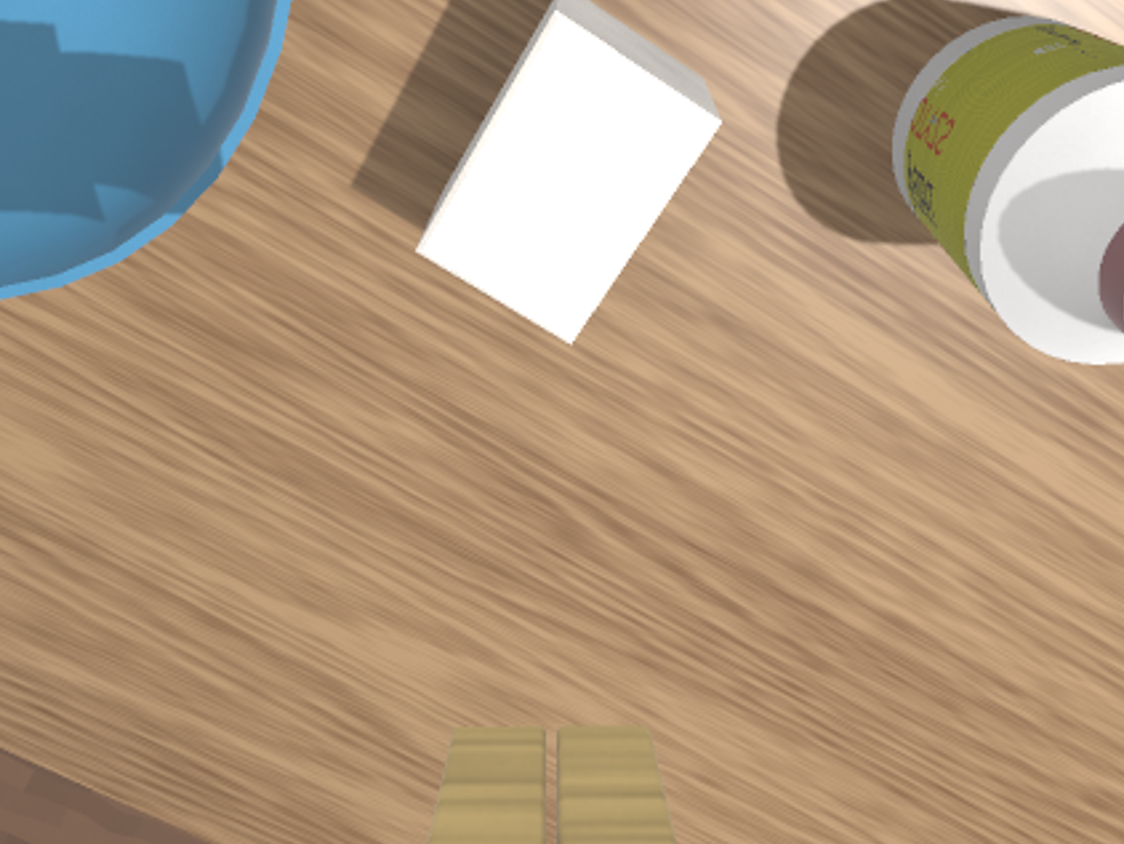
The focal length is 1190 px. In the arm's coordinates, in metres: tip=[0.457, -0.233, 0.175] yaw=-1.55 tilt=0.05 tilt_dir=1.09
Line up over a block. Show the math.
Block: at (571, 166)
Spot straight below the gripper: (584, 199)
Error right in the image ≈ -0.003 m
Error up in the image ≈ 0.007 m
Image right, in the arm's axes = (cos(yaw), sin(yaw)) = (cos(-1.55), sin(-1.55)) = (0.021, -1.000)
Image up, in the arm's axes = (-sin(yaw), cos(yaw)) = (1.000, 0.021)
Move = error right × image right + error up × image up = -0.003 × (0.021, -1.000) + 0.007 × (1.000, 0.021) = (0.007, 0.003) m
New position = tip + move = (0.457, -0.233) + (0.007, 0.003) = (0.464, -0.230) m
Distance to move = √(0.007² + 0.003²) = 0.008 m
Lined up to begin with (within 0.02 m)? 0.008 < 0.02, so yes
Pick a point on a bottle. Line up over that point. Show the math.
Bottle: at (1072, 190)
Spot straight below the gripper: (584, 199)
Error right in the image ≈ 0.093 m
Error up in the image ≈ 0.013 m
Image right, in the arm's axes = (cos(yaw), sin(yaw)) = (cos(-1.55), sin(-1.55)) = (0.021, -1.000)
Image up, in the arm's axes = (-sin(yaw), cos(yaw)) = (1.000, 0.021)
Move = error right × image right + error up × image up = 0.093 × (0.021, -1.000) + 0.013 × (1.000, 0.021) = (0.015, -0.093) m
New position = tip + move = (0.457, -0.233) + (0.015, -0.093) = (0.472, -0.326) m
Distance to move = √(0.015² + (-0.093)²) = 0.094 m
Lined up to begin with (within 0.02 m)? 0.094 ≥ 0.02, so no
